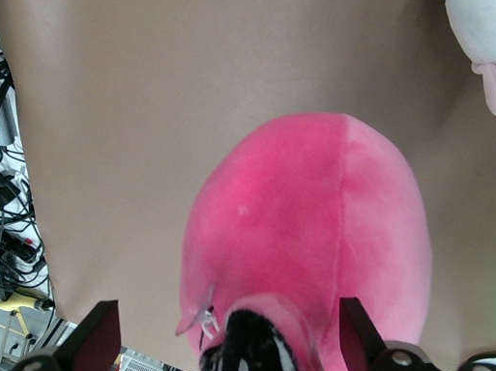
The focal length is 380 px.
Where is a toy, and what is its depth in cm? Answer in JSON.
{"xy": [306, 219], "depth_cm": 16.9}
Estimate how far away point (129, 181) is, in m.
0.659
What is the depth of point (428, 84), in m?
0.416
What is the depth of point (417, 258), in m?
0.180
